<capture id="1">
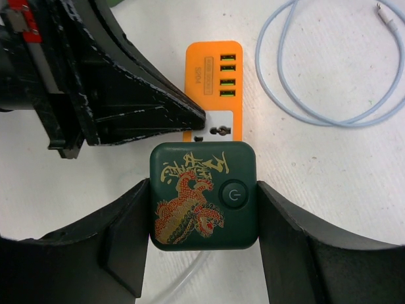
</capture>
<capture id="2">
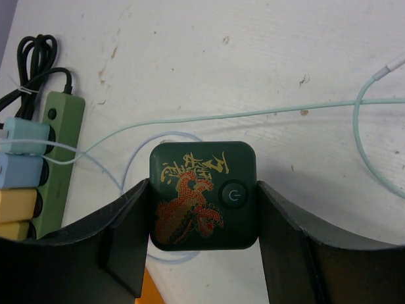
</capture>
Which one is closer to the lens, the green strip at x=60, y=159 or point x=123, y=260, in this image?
point x=123, y=260
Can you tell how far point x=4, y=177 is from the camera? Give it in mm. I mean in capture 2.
309 millimeters
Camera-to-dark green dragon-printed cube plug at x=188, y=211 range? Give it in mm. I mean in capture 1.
130 millimeters
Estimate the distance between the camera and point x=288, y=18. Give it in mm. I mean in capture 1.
244 millimeters
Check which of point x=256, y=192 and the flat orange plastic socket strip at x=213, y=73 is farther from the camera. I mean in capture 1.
the flat orange plastic socket strip at x=213, y=73
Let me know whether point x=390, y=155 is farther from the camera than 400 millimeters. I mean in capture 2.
no
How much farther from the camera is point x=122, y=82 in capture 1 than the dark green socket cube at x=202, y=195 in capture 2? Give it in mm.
36 millimeters
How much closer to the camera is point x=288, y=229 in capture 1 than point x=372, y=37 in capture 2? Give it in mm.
107 millimeters
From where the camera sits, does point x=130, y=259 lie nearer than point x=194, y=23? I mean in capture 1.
yes
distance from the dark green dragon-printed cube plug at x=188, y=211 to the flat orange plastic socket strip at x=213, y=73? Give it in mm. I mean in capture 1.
126 millimeters
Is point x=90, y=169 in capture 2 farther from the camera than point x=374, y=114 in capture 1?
yes
